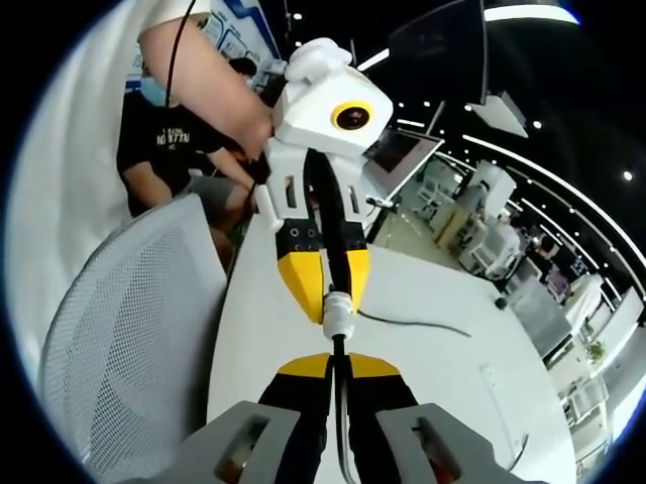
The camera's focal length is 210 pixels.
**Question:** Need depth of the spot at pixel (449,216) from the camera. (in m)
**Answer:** 3.262m

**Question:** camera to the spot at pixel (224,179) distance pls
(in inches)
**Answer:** 35.3in

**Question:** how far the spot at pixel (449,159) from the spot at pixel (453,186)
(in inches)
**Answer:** 33.5in

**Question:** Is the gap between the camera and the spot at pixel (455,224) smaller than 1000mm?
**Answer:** no

